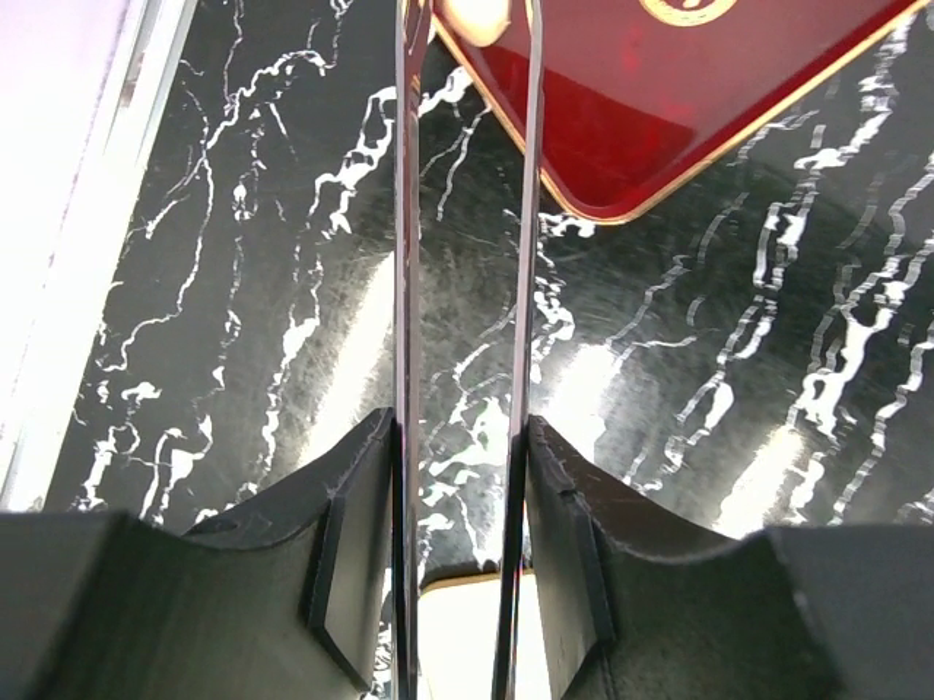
> Tell me whether the jaws would still fall short of the red tray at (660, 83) once pushed 4 inches along their axis.
Yes.
> How much do the fingers need to go left or right to get in line with the red tray (inches)?
Best guess: 4 inches right.
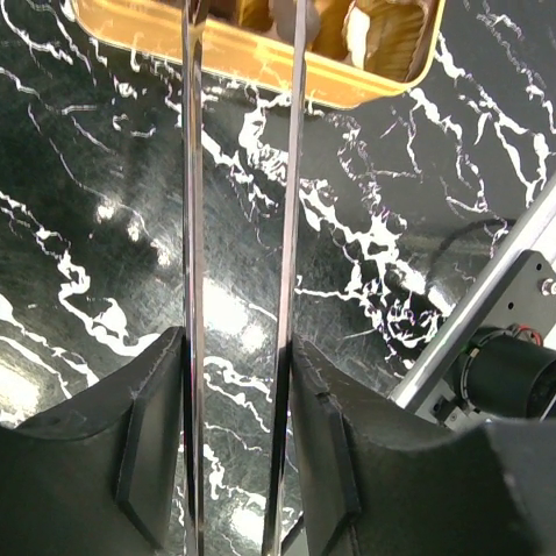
> Tell me whether the jaws would still fall short of the gold compartmented box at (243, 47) once pushed 7 inches along their axis.
No.
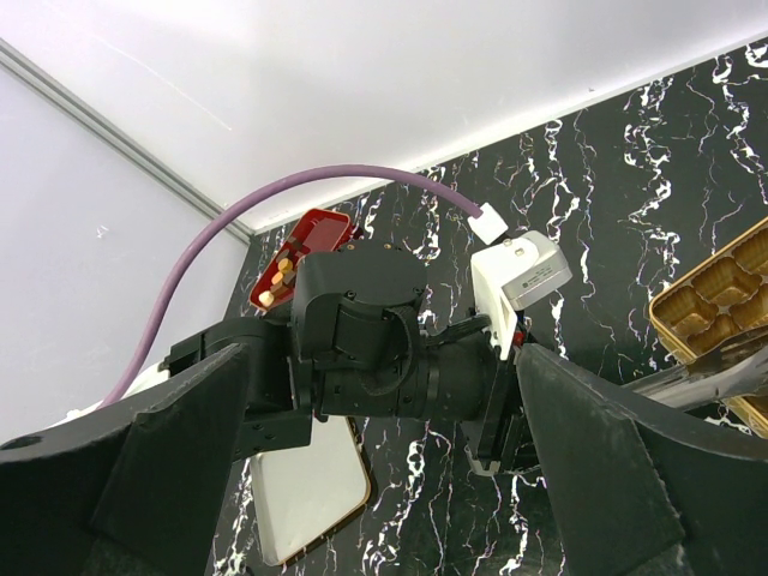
> Tell me whether the jaws would still fall short of the gold compartmented box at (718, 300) once pushed 3 inches along their axis.
Yes.
